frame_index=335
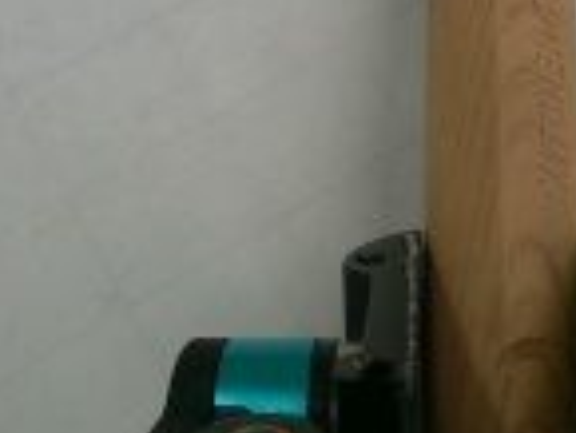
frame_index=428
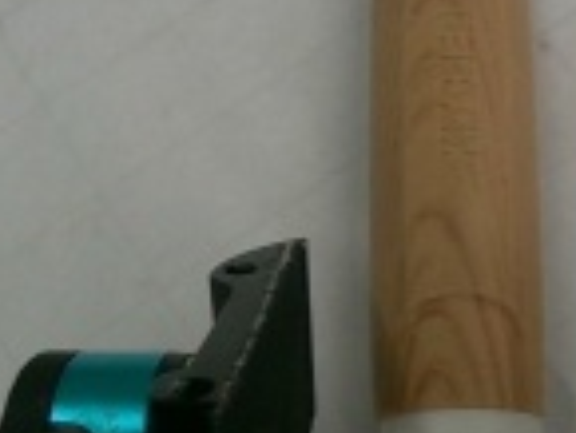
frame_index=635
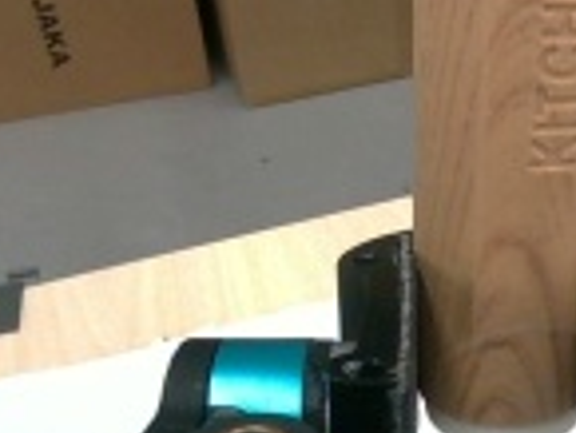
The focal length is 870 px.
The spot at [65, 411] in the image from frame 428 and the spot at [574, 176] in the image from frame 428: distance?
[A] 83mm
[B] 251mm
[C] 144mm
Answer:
A
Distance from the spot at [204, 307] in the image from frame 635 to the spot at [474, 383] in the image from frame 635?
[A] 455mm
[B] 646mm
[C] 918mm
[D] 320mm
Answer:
A
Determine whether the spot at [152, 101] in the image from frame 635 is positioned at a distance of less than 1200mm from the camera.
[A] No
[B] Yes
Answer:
A
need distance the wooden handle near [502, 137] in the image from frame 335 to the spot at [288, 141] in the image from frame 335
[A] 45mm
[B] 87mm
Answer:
A
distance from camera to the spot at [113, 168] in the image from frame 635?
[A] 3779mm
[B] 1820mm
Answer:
B
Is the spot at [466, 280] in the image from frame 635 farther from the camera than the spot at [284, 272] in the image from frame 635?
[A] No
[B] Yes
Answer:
A
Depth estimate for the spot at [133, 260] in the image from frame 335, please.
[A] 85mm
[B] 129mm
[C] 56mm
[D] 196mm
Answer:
B
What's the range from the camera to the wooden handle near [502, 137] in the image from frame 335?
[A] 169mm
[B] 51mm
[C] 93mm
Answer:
C
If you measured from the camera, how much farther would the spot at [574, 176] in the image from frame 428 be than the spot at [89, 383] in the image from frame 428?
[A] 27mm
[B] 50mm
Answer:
B
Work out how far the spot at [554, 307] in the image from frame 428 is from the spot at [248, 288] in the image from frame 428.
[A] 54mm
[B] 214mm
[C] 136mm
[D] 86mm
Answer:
A
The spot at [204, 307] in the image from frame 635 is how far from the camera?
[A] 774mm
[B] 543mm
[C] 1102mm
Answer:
B
